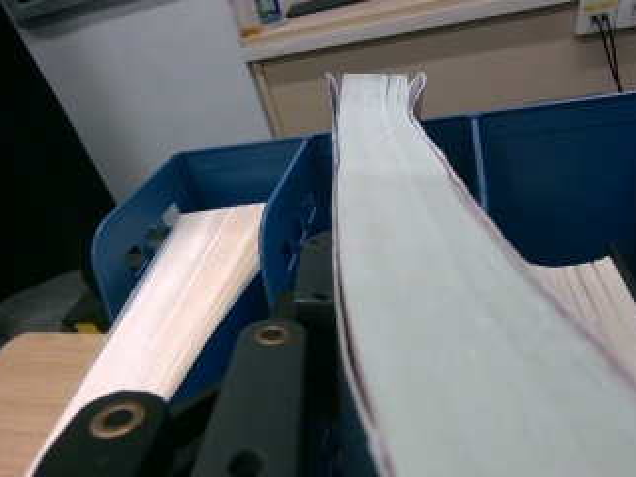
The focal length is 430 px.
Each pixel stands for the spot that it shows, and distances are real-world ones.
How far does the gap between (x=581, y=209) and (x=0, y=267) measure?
178.0 centimetres

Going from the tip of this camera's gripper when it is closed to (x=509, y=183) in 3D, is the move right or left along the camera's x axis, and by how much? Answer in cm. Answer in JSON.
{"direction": "right", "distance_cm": 8.2}

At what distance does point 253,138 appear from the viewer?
4.914 feet

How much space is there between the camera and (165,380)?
6.03 inches

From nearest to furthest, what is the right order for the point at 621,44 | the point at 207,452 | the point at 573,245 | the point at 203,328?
the point at 207,452 < the point at 203,328 < the point at 573,245 < the point at 621,44

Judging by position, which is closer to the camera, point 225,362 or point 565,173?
point 225,362

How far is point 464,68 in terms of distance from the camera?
1.22 meters

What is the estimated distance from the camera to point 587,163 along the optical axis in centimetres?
19.8

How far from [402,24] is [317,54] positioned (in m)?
0.27

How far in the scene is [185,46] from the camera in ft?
4.45

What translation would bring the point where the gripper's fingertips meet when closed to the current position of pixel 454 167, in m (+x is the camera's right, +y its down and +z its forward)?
(0.054, -0.042, 0.102)

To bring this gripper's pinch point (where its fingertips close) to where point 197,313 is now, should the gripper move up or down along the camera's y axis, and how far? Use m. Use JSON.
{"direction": "down", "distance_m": 0.024}

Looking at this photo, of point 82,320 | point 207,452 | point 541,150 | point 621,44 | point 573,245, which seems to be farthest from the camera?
point 82,320

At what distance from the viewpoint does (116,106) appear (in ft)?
4.99

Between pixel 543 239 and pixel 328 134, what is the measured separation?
5.02 inches

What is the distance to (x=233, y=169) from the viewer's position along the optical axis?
9.79 inches

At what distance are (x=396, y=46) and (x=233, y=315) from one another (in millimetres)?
1222

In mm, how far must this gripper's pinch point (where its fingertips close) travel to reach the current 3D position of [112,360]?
115

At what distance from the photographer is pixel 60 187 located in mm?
1420

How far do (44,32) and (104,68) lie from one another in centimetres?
19.9

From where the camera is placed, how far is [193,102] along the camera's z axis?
1.46 m

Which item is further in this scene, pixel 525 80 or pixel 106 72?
pixel 106 72

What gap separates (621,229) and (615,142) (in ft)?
0.16

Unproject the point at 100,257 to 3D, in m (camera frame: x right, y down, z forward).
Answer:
(-0.097, 0.009, 0.198)

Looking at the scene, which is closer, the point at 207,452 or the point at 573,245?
the point at 207,452

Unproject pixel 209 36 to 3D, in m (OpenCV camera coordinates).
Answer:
(-0.328, -0.616, 1.328)

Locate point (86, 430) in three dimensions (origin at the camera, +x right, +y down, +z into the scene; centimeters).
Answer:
(-3.0, 2.5, 5.8)
